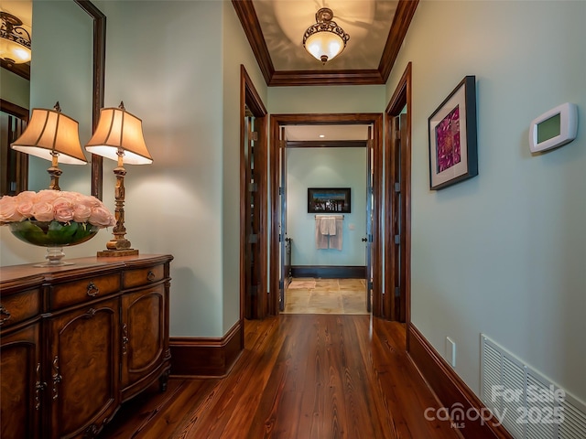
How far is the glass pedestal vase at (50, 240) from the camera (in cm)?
123.9
